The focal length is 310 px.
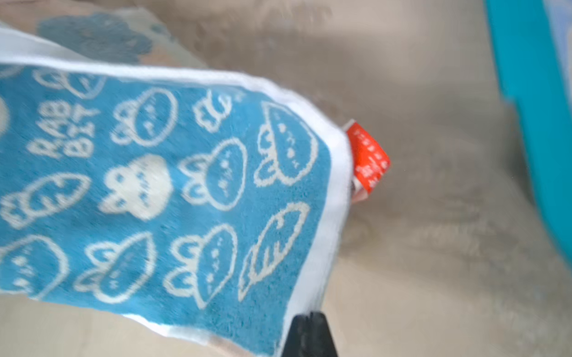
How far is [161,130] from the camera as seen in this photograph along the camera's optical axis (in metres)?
0.203

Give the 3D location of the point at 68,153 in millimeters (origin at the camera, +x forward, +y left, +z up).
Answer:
(214, 142, 17)

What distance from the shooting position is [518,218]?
0.167 meters

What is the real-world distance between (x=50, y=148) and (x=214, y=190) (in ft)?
0.389

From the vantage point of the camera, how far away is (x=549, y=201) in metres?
0.080

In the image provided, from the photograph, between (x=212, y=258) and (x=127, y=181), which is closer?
(x=212, y=258)

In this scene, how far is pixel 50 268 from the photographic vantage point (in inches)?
7.89

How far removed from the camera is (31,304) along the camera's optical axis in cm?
27.6

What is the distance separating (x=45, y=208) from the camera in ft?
0.690

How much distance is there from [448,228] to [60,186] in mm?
245

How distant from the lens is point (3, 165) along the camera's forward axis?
215 mm

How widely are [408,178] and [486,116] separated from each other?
0.060 metres

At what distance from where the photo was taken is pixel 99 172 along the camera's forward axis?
0.211 m

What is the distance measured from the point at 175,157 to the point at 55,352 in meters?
0.181

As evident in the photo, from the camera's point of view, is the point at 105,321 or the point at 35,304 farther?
the point at 35,304

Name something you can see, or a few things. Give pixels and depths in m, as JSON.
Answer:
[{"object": "little red tag", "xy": [368, 160], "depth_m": 0.123}]

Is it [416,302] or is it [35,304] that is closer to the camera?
[416,302]

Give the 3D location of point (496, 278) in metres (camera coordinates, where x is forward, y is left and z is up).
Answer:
(0.165, -0.117, -0.051)
